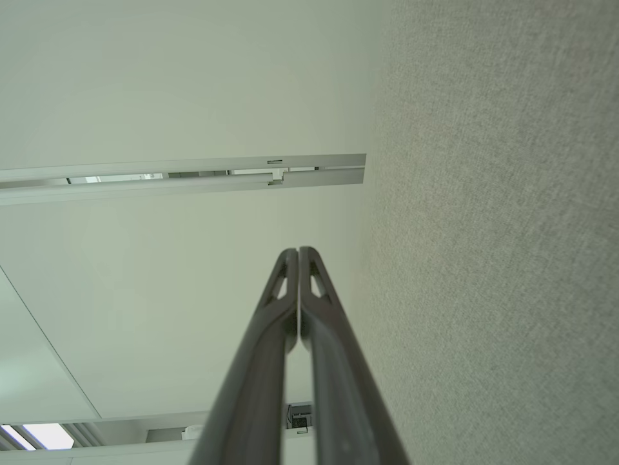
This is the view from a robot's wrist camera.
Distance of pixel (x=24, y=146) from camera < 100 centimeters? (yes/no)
Yes.
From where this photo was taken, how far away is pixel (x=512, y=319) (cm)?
Its depth is about 18.2 centimeters.
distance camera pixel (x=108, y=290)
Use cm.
Depth: 88.5 centimeters.
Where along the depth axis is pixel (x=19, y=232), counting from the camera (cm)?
That's 75.6 centimeters.
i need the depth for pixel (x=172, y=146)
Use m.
Depth: 0.702 meters.
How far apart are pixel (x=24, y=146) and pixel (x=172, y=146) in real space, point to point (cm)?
About 33.3 centimeters, straight-line.
